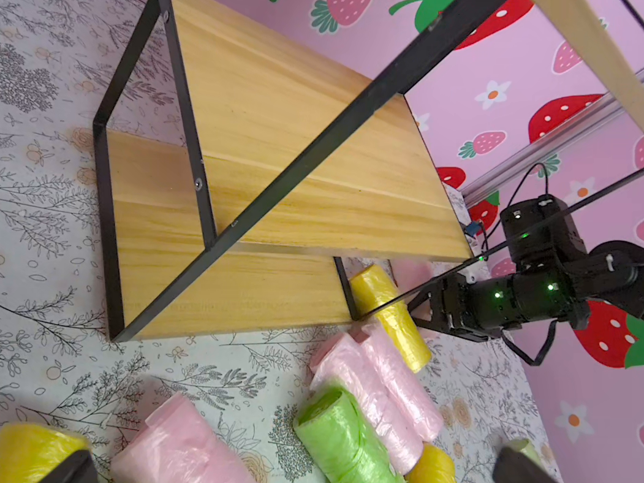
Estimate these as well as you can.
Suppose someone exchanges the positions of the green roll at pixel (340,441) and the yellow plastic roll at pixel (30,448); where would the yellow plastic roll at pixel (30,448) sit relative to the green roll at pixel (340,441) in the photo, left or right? right
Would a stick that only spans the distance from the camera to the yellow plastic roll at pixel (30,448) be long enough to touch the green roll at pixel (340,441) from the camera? no
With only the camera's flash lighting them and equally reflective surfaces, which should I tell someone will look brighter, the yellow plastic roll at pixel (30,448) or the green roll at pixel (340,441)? the yellow plastic roll
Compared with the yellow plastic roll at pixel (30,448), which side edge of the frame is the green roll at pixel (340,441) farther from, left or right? left
